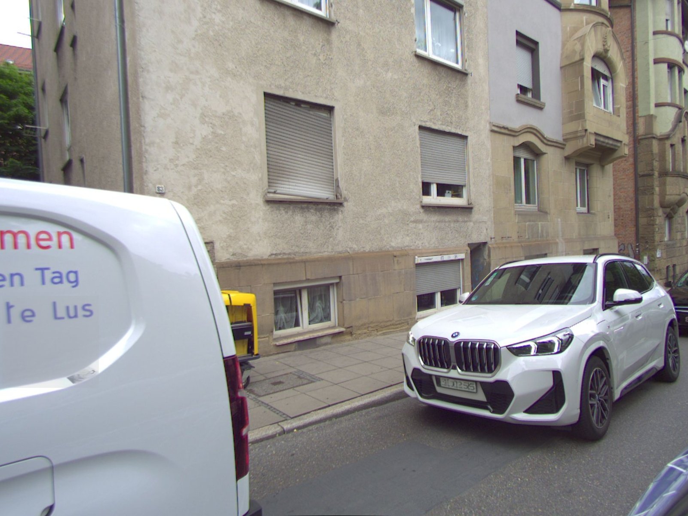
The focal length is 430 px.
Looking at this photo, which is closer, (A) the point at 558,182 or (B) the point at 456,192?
(B) the point at 456,192

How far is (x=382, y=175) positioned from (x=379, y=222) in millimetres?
920

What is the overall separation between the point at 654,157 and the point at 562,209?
32.8 feet

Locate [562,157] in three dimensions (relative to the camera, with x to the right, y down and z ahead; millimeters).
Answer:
(7094, -3138, 13840)

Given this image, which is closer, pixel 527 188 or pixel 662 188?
pixel 527 188

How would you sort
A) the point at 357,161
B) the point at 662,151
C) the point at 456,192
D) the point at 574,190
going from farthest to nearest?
the point at 662,151, the point at 574,190, the point at 456,192, the point at 357,161

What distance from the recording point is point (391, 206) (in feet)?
28.7

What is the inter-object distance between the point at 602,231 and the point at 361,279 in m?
12.2

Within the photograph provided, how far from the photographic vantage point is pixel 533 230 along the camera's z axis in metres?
12.6

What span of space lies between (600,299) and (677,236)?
23.4m

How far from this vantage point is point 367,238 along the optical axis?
8.32m

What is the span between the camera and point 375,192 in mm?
8411

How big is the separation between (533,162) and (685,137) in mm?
12901

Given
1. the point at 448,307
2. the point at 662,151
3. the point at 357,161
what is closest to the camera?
the point at 448,307

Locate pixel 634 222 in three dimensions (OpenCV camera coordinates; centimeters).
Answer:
(1406, -166, 2073)

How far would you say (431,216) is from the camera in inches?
375

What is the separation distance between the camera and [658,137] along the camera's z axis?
19858mm

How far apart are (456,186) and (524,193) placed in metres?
3.17

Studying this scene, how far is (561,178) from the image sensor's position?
45.0ft

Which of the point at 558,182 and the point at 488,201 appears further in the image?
the point at 558,182

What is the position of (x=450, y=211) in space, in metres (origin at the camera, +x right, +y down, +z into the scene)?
(2.51, -1.03, 9.96)

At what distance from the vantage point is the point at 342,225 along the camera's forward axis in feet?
26.0

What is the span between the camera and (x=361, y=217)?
8213 mm
